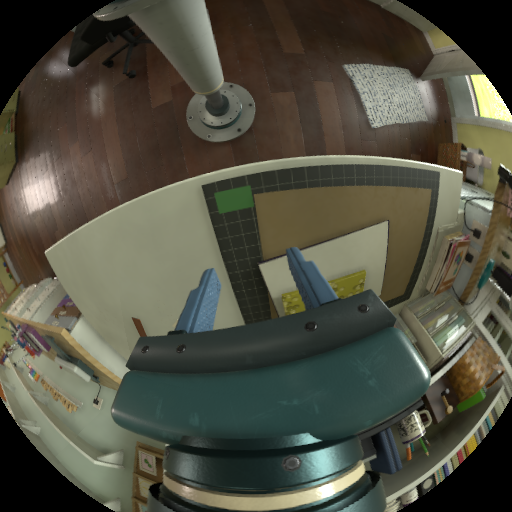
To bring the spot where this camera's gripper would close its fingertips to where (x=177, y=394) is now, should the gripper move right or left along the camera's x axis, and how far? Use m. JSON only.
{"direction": "left", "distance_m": 0.021}

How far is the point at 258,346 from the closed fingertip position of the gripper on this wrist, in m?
0.101

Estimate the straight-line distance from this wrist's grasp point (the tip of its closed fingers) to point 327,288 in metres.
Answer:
0.077

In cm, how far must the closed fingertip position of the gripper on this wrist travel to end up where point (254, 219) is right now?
16.6

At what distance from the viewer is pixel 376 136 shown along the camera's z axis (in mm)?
813

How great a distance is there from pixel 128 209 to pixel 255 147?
0.831 metres

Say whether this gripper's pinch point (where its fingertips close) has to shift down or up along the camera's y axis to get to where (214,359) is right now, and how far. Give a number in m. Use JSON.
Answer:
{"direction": "down", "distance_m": 0.025}

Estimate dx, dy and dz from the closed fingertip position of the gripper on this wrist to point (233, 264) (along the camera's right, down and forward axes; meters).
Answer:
(-0.041, 0.006, 0.190)

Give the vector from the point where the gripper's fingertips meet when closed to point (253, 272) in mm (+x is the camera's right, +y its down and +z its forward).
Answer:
(-2, 23, 203)

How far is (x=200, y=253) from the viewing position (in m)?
0.329

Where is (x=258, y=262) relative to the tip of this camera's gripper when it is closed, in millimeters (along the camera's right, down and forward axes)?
(8, 2, 187)

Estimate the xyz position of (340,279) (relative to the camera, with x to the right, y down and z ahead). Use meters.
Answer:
(0.187, 0.052, 0.358)

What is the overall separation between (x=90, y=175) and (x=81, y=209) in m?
0.313

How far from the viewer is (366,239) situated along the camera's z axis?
322 mm

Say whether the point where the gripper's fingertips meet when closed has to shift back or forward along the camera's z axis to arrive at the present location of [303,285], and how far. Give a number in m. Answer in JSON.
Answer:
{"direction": "back", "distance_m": 0.055}

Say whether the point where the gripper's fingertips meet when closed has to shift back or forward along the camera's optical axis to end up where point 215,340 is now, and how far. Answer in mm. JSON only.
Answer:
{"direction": "back", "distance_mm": 92}

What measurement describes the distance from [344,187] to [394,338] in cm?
30.6

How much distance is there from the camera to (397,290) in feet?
1.425

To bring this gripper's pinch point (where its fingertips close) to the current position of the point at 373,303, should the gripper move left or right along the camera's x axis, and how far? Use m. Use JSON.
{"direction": "right", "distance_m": 0.047}

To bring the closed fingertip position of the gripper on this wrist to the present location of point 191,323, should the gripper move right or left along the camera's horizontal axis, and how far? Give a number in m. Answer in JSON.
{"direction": "left", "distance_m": 0.033}
